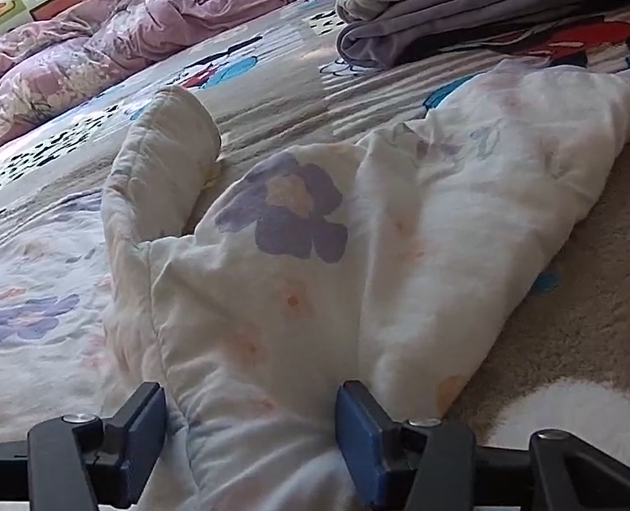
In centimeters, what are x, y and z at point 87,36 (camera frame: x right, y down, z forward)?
(-63.7, -63.3, 152.4)

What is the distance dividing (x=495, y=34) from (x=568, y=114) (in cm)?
29.1

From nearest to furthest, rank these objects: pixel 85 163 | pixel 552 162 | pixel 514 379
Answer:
1. pixel 514 379
2. pixel 552 162
3. pixel 85 163

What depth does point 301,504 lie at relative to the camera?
0.11m

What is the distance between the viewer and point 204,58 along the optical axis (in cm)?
104.6

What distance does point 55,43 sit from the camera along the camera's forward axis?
1.52m

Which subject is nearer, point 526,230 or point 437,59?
point 526,230

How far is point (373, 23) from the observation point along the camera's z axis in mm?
458

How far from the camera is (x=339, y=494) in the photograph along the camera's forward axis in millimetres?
112

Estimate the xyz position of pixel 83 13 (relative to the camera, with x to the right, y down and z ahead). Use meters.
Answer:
(-0.677, -0.732, 1.572)

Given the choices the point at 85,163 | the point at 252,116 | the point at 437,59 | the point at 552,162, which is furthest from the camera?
the point at 85,163

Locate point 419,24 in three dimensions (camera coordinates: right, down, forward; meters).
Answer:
(0.087, -0.186, 0.449)

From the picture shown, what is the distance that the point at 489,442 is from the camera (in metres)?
0.13

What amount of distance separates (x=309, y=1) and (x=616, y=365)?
3.999ft

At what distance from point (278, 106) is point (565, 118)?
32.2 centimetres

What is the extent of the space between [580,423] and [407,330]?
0.05 metres

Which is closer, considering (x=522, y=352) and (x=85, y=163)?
(x=522, y=352)

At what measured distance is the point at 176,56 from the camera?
1.33 metres

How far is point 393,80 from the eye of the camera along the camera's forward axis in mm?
421

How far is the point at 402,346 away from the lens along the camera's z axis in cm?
13.3

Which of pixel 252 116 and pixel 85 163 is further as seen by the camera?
pixel 85 163

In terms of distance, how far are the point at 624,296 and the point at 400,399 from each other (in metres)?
0.07

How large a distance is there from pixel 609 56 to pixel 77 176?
1.562ft
